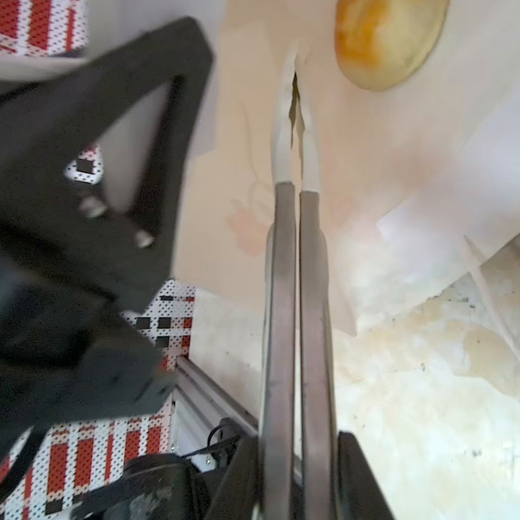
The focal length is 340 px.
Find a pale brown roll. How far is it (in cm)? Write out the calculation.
Position in the image: (391, 10)
Edge pixels: (335, 31), (440, 31)
Size in the image = 440 − 335 = 105 px
True size ≈ 6.7 cm
Depth = focal length × true size / size in the image = 340 × 6.7 / 105 = 21.7 cm
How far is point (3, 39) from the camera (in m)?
0.441
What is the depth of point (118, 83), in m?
0.092
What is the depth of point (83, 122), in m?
0.085
